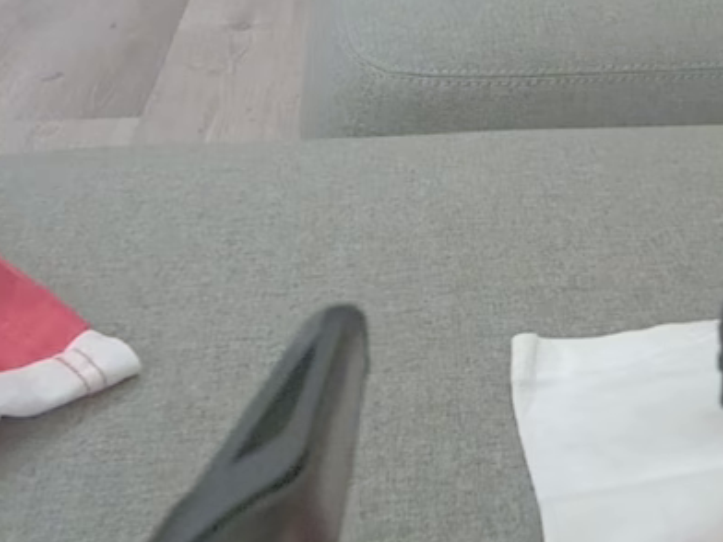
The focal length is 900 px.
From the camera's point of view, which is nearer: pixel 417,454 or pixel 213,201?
pixel 417,454
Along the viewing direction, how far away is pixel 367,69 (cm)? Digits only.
60.7
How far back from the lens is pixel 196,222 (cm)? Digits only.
37.7
